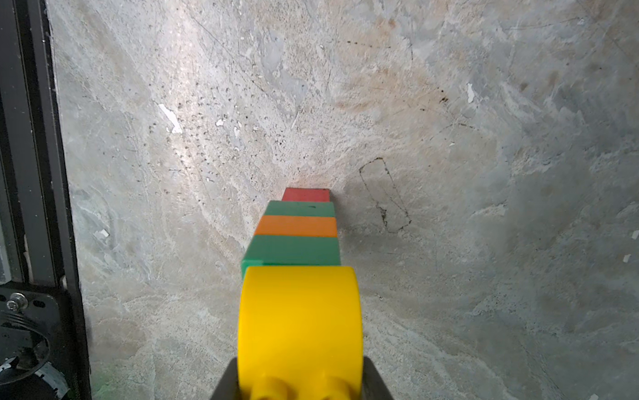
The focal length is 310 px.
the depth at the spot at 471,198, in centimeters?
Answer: 23.3 cm
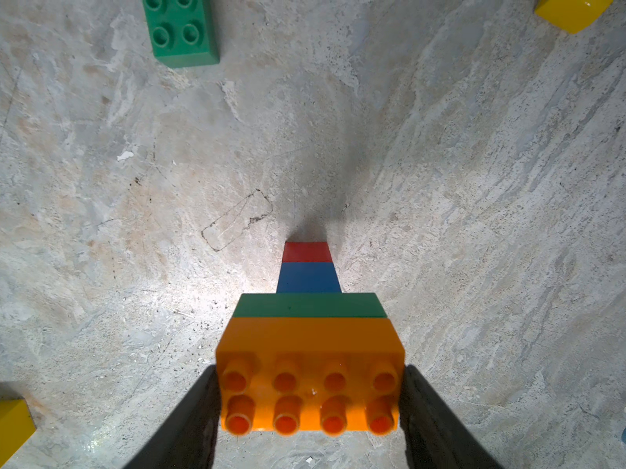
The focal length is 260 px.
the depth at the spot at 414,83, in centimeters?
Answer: 17.6 cm
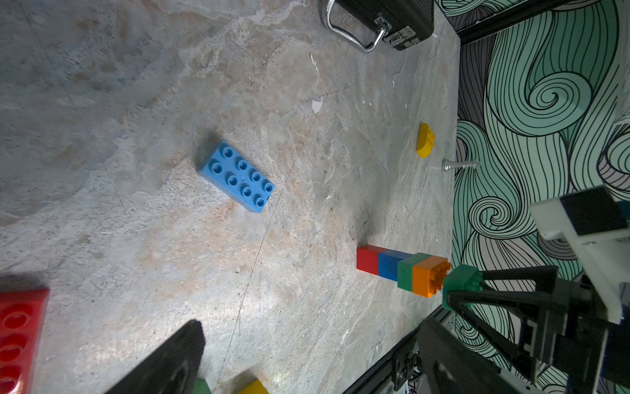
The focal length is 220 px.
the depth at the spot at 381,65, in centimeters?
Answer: 37.9 cm
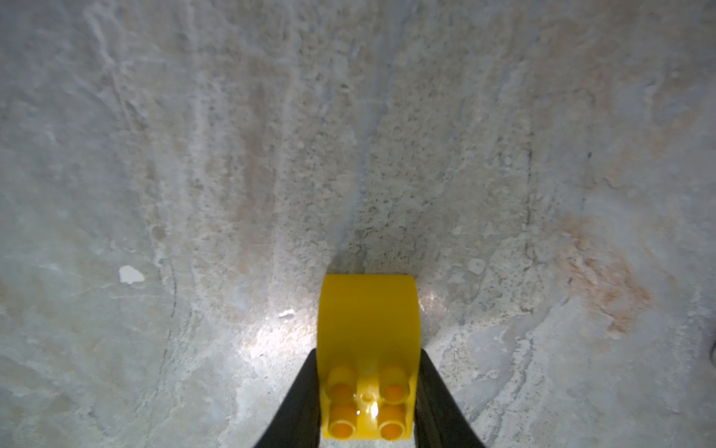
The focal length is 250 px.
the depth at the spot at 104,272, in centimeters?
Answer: 9.1 cm
